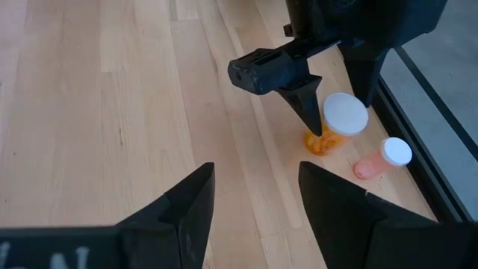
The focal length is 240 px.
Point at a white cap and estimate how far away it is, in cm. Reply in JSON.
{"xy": [346, 114], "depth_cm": 22.8}
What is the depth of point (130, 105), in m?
0.287
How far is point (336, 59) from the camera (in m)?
0.353
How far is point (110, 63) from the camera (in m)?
0.313
